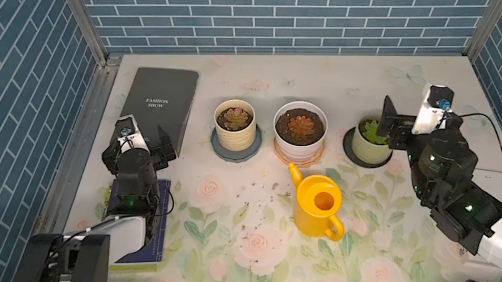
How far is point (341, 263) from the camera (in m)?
0.835
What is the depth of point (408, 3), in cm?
112.7
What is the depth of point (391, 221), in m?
0.893
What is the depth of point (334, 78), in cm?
118.5
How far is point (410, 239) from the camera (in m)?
0.873
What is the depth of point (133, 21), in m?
1.172
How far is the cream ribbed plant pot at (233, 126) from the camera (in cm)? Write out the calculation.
Edge pixels: (233, 99), (233, 152)
Physical size ≈ 13.4 cm
Size in the image = 152 − 99 = 53 px
Focal length ≈ 390 px
Distance = focal length × physical size ÷ size in the image = 390 × 13.4 ÷ 53 = 98.6 cm
